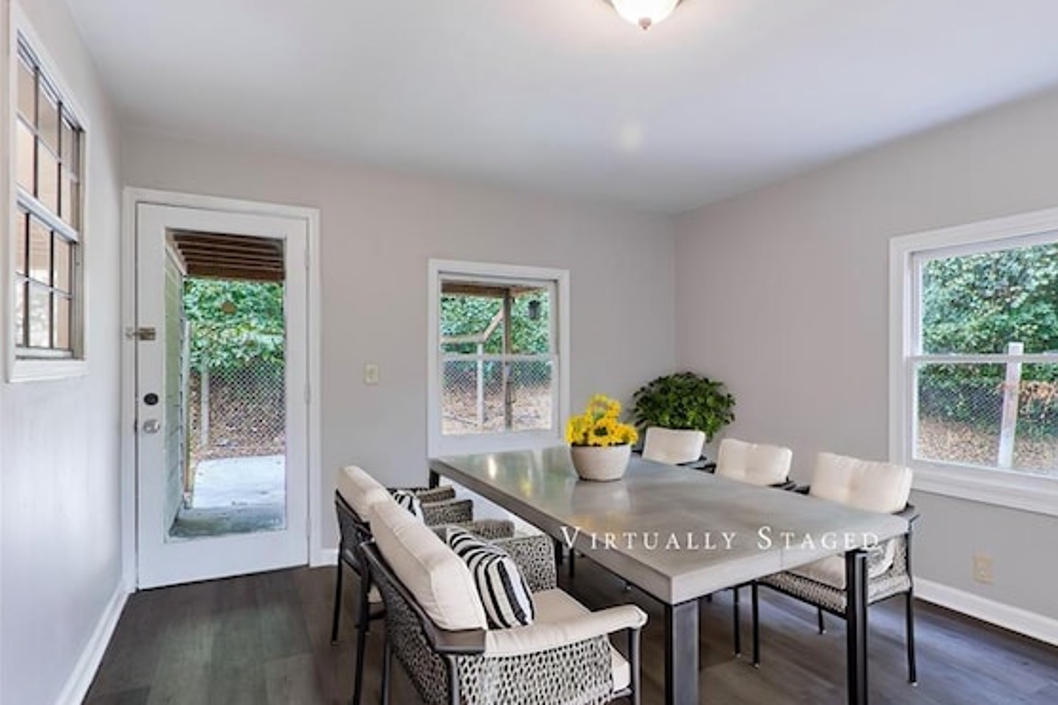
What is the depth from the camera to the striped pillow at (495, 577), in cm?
154.0
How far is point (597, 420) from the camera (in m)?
2.701
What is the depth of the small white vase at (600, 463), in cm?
265.6
